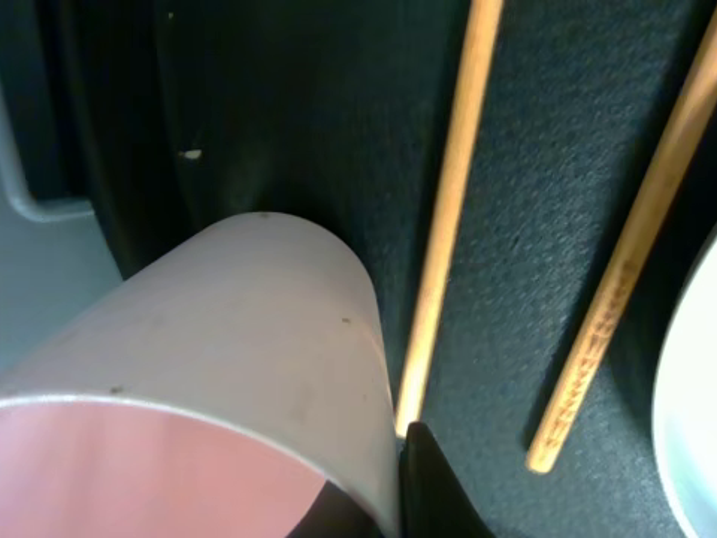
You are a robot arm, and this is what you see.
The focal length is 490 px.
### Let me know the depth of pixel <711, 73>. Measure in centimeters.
10.4 centimeters

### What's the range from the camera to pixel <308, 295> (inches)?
4.0 inches

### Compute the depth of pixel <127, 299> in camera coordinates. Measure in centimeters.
8.5 centimeters

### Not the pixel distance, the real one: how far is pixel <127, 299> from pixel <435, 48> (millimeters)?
90 millimeters

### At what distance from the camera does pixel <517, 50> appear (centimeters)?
11.5 centimeters

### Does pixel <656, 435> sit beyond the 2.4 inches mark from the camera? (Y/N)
Y

